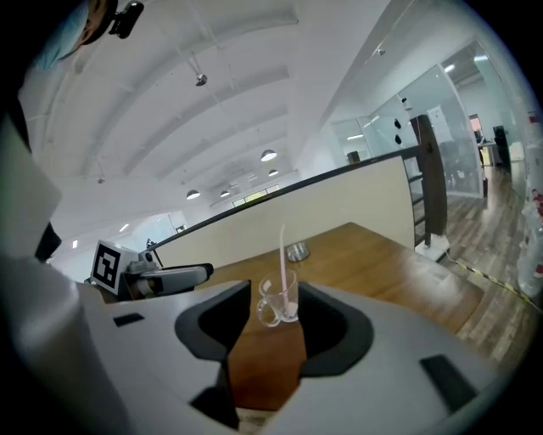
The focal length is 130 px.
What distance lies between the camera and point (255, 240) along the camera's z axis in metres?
0.671

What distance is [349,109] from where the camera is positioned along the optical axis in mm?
2650

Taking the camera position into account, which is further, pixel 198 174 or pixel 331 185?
pixel 198 174

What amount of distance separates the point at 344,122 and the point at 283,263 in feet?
14.155

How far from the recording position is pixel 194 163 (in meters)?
4.155

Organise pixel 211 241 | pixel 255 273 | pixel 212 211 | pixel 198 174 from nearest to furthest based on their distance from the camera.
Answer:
pixel 255 273, pixel 211 241, pixel 198 174, pixel 212 211

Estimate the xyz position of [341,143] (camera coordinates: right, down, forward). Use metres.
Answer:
(1.887, -2.064, 2.992)

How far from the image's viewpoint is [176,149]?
308.3 centimetres

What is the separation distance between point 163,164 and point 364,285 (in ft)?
17.630

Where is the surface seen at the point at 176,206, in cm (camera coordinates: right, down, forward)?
(-448.0, -55.6, 509.0)

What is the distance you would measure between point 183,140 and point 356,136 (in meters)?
4.986

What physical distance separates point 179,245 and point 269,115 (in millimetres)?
4361

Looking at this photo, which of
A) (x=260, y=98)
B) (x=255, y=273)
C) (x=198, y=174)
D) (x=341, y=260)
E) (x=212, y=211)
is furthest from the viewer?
(x=212, y=211)

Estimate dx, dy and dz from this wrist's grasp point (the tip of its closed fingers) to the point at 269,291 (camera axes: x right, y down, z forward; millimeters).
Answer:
(-1, 115, 162)

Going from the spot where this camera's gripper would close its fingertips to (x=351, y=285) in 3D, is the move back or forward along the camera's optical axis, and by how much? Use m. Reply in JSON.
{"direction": "forward", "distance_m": 0.155}

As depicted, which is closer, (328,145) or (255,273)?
(255,273)

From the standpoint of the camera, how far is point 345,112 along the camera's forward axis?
2.694 meters

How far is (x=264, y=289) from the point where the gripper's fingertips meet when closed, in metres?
0.184

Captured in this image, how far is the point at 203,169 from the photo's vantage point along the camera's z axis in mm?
4714

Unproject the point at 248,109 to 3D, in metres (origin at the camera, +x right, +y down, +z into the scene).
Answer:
(-0.685, -3.006, 2.880)

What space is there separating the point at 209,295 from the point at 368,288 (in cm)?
32.4

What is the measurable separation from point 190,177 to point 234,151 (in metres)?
2.225

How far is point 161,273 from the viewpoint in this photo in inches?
5.37

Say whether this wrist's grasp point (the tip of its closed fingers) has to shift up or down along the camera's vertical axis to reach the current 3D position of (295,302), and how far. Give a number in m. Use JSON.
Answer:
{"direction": "down", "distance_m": 0.117}

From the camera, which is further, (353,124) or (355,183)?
(353,124)

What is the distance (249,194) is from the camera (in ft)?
20.153

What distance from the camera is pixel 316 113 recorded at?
2.154m
